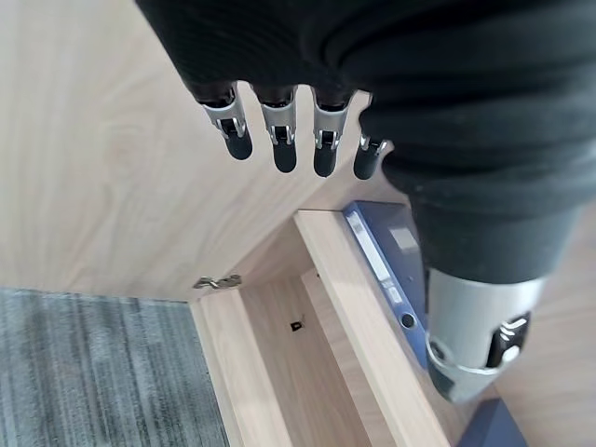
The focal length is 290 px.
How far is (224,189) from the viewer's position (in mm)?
391

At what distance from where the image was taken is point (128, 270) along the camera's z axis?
0.52 meters

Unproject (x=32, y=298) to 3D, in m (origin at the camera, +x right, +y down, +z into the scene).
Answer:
(-0.495, 0.108, 0.529)

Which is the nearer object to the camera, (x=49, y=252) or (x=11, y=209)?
(x=11, y=209)

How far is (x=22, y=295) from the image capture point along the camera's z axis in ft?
1.71

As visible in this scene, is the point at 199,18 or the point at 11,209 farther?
the point at 11,209

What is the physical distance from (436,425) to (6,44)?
596mm

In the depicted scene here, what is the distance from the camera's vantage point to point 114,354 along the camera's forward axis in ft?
1.86

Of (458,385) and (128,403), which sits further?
(128,403)

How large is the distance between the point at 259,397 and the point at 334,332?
0.885 feet

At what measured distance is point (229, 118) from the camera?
0.13 m

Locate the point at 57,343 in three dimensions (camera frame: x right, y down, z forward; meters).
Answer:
(-0.442, 0.187, 0.522)

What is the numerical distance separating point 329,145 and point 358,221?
35.7 cm

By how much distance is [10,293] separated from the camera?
1.683 feet

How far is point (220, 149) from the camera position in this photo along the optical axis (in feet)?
1.10

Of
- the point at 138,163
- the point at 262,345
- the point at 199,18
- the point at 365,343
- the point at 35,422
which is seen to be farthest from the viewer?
the point at 262,345

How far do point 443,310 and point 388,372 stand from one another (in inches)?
13.91

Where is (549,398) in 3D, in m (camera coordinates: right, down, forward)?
(0.441, 0.286, 0.520)

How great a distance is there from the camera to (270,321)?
2.449 feet

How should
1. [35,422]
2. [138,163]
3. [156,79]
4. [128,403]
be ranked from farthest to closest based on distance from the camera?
[128,403] > [35,422] > [138,163] > [156,79]

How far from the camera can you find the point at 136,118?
0.940 feet

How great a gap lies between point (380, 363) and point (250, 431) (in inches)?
14.83

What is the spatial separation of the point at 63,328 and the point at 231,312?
0.31 m
